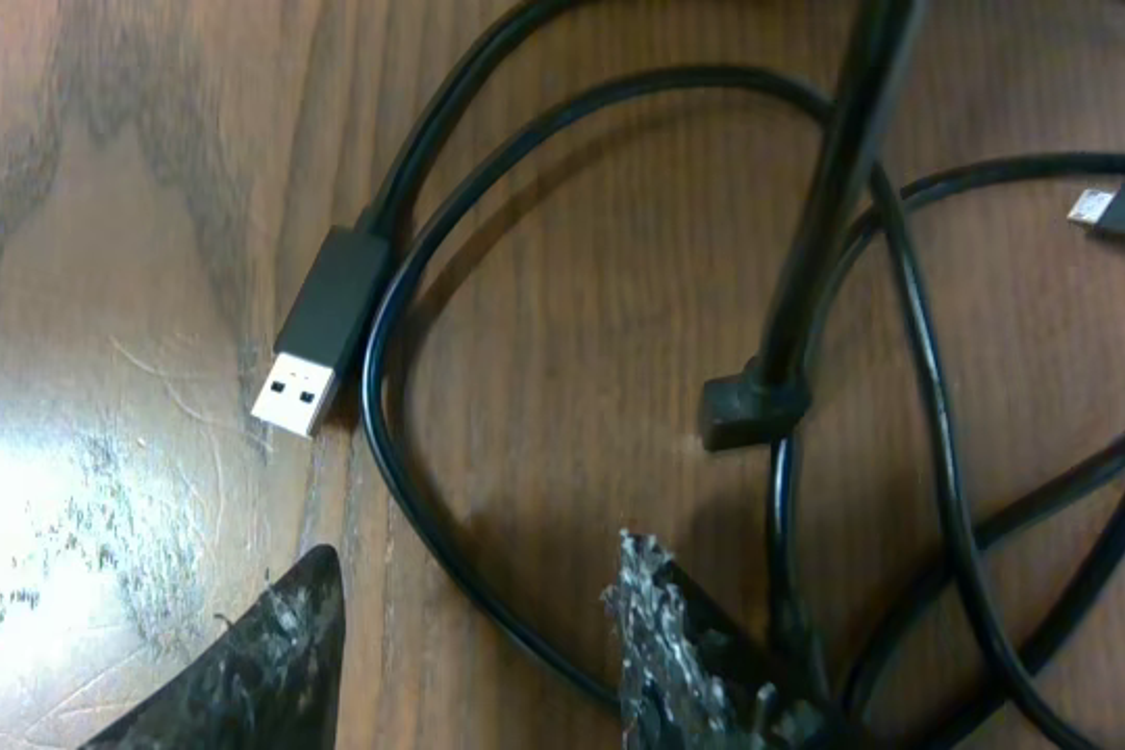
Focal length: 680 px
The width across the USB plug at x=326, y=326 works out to 1.4 centimetres.
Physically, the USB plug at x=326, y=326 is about 3.9 centimetres in length.
